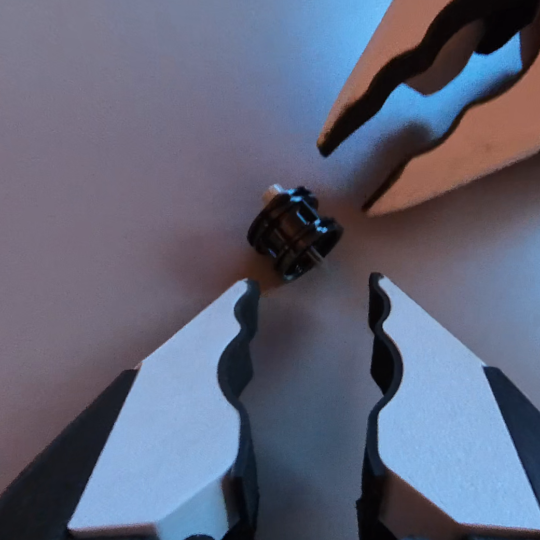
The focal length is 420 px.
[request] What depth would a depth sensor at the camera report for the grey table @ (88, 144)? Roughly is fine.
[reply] 19 centimeters
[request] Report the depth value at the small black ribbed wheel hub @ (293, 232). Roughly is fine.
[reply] 15 centimeters
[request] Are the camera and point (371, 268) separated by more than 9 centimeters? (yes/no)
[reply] yes
